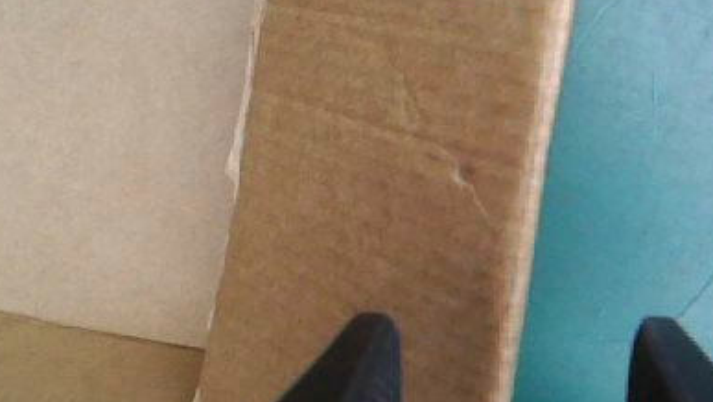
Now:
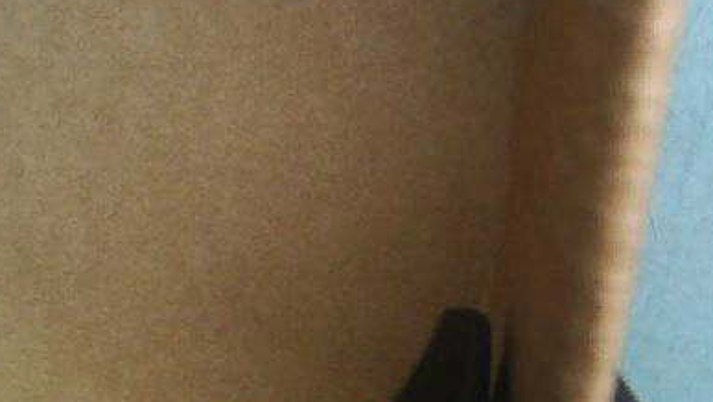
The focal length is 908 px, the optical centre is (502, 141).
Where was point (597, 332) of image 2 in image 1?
moved
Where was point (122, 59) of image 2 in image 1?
out of view
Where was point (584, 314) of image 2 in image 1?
moved
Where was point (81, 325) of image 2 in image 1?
out of view
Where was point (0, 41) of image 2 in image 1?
out of view
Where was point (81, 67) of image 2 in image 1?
out of view
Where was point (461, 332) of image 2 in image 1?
on the gripper
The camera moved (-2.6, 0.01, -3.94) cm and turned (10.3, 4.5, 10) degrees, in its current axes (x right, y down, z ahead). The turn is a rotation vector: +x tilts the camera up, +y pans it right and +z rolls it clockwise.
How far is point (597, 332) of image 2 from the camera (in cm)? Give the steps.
Match in image 1: it moved, so can't triangulate
Depth ≈ 7.8 cm
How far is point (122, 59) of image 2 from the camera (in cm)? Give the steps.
Match in image 1: out of view, so can't triangulate
Depth ≈ 16.9 cm
